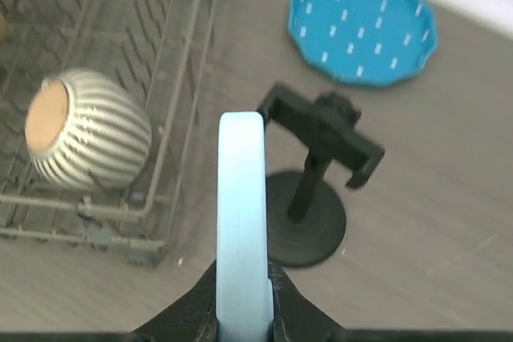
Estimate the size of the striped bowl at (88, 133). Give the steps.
Real size ≈ 9.7 cm
Edge pixels: (61, 187), (113, 83)
Apparent size = √((113 − 61)² + (187 − 83)²) = 116 px
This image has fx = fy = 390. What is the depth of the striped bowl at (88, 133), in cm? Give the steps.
Distance = focal length × real size / apparent size = 390 × 9.7 / 116 = 32.6 cm
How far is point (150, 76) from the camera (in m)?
0.475
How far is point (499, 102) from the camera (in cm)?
50.0
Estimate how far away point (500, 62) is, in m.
0.523
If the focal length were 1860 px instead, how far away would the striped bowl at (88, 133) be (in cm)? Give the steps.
Distance = focal length × real size / apparent size = 1860 × 9.7 / 116 = 155.5 cm
